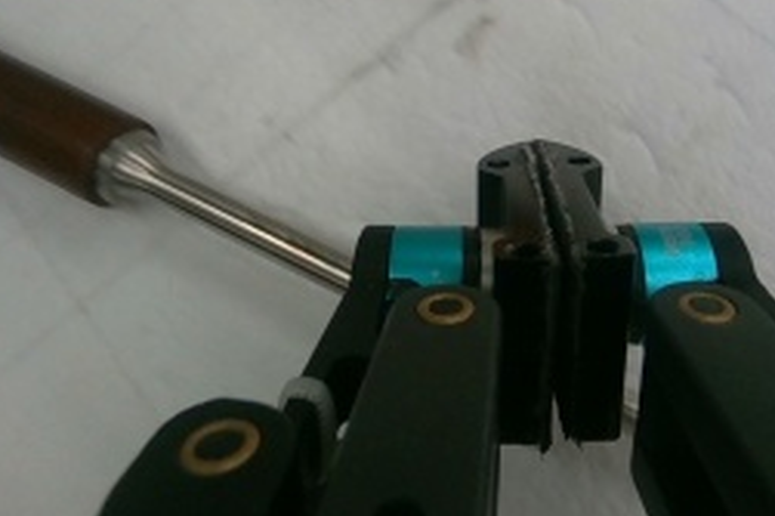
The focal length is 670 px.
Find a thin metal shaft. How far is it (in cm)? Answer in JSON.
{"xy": [134, 168], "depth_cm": 11.9}
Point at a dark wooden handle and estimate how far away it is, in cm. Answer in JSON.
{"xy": [38, 122], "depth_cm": 11.8}
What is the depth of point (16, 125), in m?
0.12
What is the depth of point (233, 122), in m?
0.13
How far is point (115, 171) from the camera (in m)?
0.12
